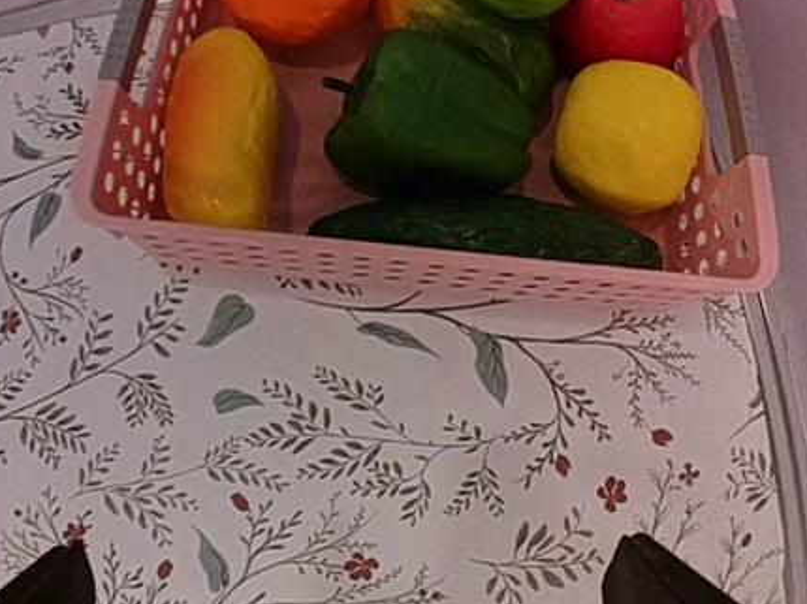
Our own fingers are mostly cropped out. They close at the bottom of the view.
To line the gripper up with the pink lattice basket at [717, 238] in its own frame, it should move 17.8 cm to the right and 2.0 cm down.
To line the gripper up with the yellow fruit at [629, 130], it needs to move 12.8 cm to the right.
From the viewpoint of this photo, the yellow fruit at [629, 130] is 26.4 cm away.
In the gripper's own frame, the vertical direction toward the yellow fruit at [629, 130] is up.
